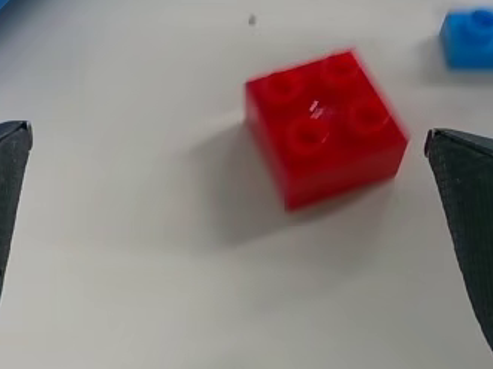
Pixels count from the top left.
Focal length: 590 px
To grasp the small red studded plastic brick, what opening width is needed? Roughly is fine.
33 millimeters

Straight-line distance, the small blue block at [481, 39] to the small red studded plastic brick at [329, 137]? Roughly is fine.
59 millimeters

